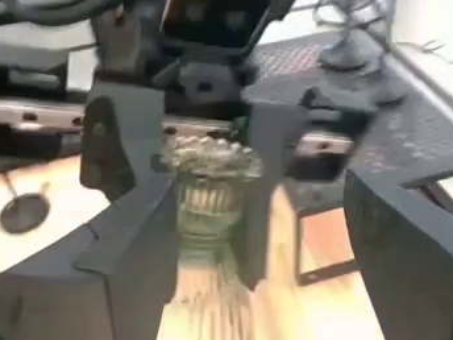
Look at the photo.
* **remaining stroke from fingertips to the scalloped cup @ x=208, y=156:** 2 inches
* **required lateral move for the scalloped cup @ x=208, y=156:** left
